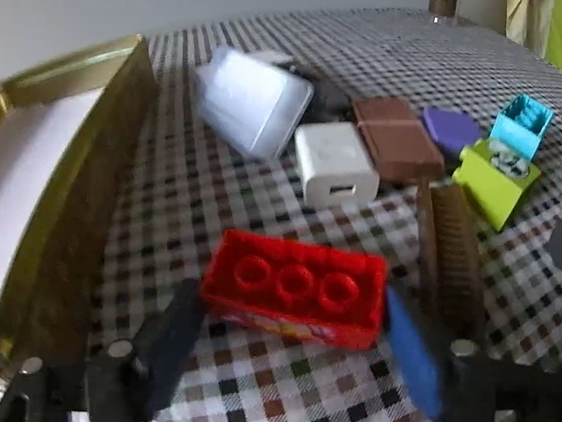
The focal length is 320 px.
Hauling the green brick located at (497, 178) over to the red three-stud brick located at (295, 290), which side of the green brick located at (497, 178) is the trailing side, left or right?
Answer:
Right.
Facing the camera, which way do I nudge the brown comb so it gets nearer the white charger, my right or left?
Answer:
Right.
Which is nearer the right edge of the frame, the green brick located at (497, 178) or the white plastic pouch?
Answer:
The green brick.
Would the red three-stud brick located at (295, 290) have to move rightward in the image to sit directly above or below the brown comb?
Answer:
Yes.
